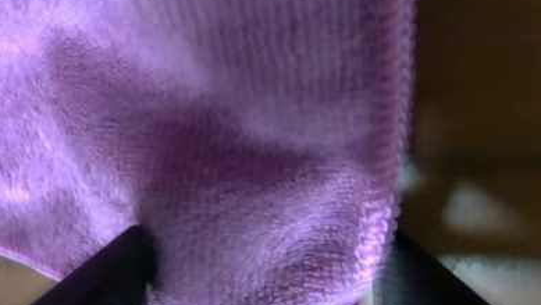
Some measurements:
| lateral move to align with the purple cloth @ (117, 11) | 28 mm to the left. |
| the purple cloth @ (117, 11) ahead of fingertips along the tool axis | 14 mm. |
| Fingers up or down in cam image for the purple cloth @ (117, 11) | Up. |
